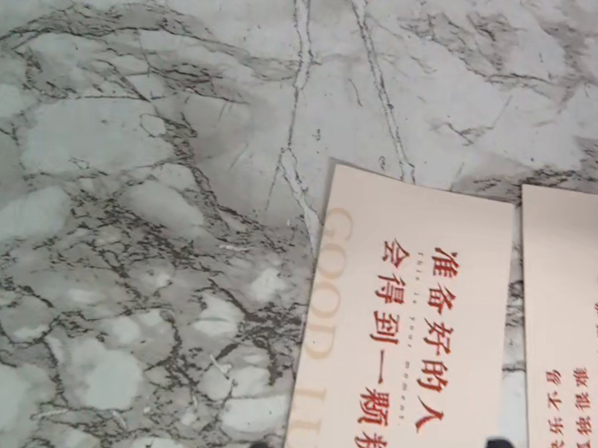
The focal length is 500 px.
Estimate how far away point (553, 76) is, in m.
0.273
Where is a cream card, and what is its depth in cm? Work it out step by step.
Location: (392, 422)
Edge pixels: (301, 347), (501, 367)
Size in pixels = √((501 − 301)² + (367 − 347)²) = 201 px
True size ≈ 9.0 cm
Distance from the camera = focal length × true size / size in pixels = 500 × 9.0 / 201 = 22.4 cm
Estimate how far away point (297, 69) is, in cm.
23.9
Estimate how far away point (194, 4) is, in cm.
23.5
